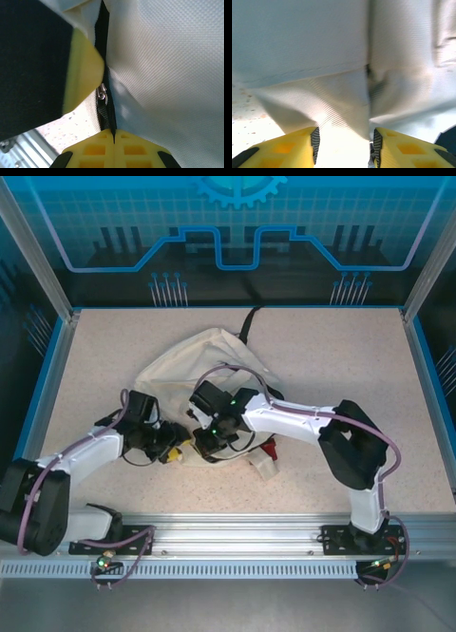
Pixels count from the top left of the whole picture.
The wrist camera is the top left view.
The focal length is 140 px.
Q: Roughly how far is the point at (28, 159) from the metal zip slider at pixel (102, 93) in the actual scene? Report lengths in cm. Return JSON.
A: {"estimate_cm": 22.5}
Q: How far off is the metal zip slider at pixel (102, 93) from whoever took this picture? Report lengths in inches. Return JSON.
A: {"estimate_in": 4.8}
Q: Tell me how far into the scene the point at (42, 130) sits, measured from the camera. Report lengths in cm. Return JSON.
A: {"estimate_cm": 21.1}
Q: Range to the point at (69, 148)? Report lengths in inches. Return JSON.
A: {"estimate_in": 2.6}
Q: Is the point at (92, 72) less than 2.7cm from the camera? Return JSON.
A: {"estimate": false}
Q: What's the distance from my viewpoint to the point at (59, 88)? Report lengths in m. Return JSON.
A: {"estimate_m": 0.051}
